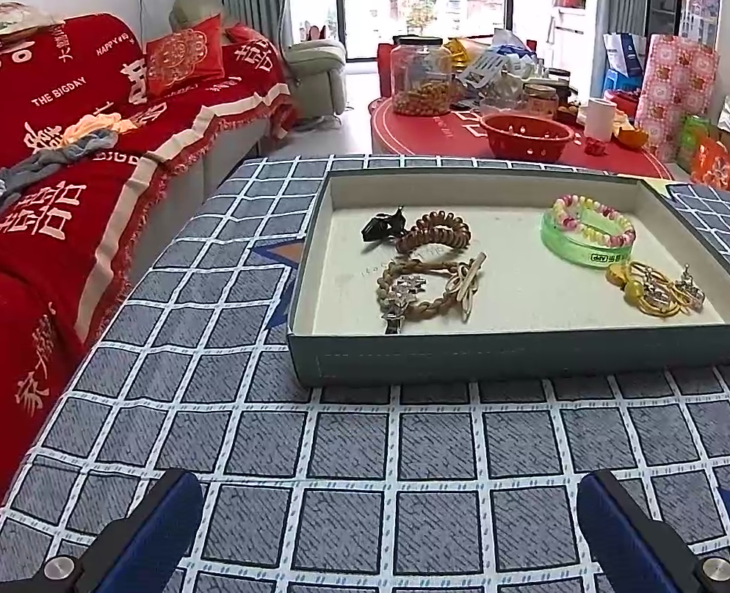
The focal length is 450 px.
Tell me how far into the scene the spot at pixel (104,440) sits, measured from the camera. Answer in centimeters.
20.4 cm
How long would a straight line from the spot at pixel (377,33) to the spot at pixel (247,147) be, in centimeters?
302.1 cm
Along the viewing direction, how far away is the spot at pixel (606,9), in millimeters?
2478 mm
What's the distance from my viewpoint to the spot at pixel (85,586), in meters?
0.055 m
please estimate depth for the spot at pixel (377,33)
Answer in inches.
159.6 in
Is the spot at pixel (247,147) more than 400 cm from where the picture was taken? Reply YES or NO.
NO
